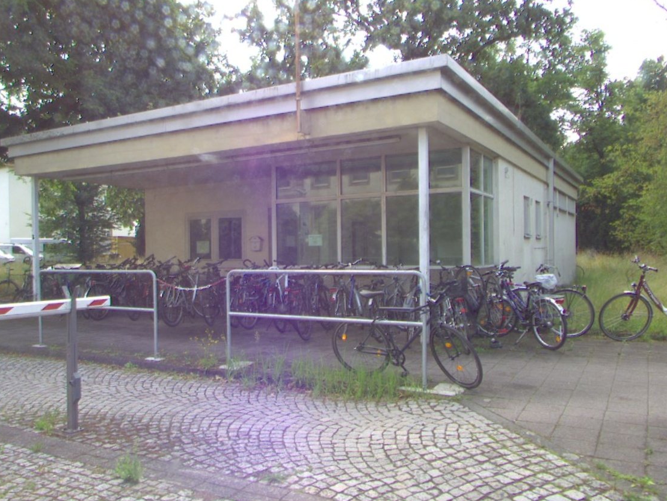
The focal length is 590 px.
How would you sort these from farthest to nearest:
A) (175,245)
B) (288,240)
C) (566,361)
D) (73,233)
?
(73,233) > (175,245) > (288,240) > (566,361)

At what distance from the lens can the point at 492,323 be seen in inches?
326

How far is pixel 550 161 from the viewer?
55.0 feet

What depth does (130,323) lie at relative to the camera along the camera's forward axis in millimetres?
11041

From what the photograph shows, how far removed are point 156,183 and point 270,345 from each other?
7738mm

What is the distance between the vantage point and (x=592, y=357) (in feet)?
25.6

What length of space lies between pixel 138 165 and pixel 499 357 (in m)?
7.51

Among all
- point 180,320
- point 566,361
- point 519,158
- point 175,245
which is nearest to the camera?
point 566,361

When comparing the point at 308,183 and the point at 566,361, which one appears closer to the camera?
the point at 566,361

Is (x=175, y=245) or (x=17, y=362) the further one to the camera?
(x=175, y=245)

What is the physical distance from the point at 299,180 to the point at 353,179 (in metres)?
2.26

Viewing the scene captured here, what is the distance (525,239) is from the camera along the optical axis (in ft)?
46.6

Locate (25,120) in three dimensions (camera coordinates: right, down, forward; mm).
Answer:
(-8939, -3652, 16246)

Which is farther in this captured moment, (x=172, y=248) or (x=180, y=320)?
(x=172, y=248)

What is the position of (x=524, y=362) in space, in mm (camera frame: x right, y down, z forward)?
(2259, 1296, 7403)

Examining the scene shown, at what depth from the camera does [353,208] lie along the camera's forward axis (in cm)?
1473

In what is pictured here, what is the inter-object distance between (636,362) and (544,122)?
54.3 ft

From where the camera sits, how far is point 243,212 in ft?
47.8

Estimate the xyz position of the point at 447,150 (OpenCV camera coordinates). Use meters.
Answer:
(1.91, -1.63, 10.35)

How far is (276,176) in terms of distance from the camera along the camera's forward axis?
11901 mm

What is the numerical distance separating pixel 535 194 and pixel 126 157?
397 inches

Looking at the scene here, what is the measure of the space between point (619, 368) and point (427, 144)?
3665 mm

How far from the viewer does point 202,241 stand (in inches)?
700
